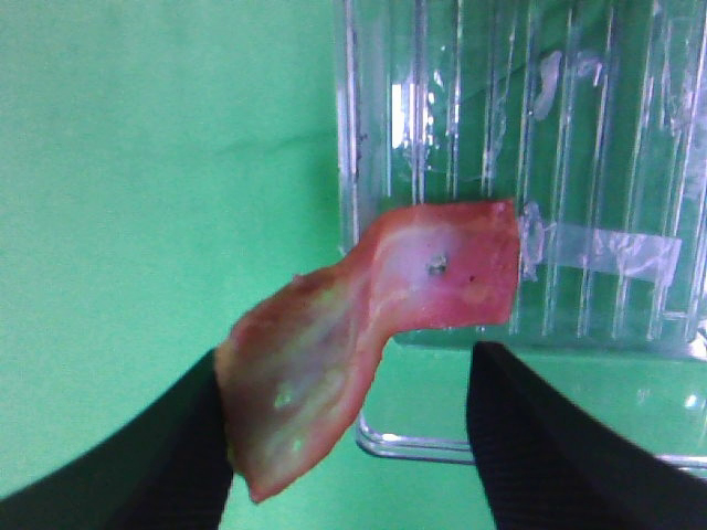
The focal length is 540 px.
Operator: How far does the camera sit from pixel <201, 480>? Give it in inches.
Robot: ~3.7in
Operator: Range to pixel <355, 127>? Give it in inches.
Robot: ~7.0in
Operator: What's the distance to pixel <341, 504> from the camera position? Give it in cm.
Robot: ~22.5cm
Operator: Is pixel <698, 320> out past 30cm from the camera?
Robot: no
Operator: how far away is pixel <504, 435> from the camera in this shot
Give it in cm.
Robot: ~9.8cm
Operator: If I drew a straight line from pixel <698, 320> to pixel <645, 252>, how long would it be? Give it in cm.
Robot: ~3.0cm
